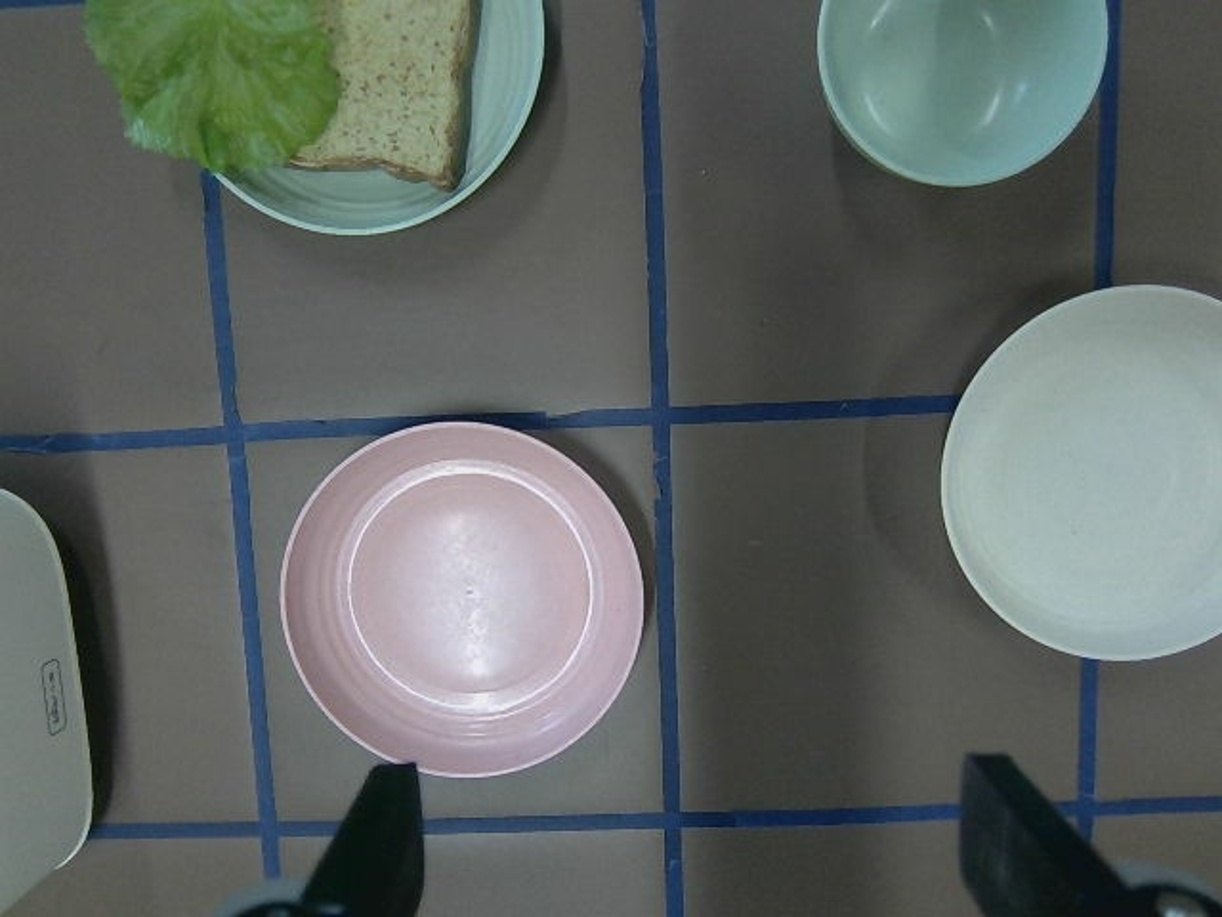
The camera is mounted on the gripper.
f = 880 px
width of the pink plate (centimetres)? The real width of the pink plate is roughly 20.6 cm.
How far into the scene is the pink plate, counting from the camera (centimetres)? The camera is separated from the pink plate by 51.2 cm.
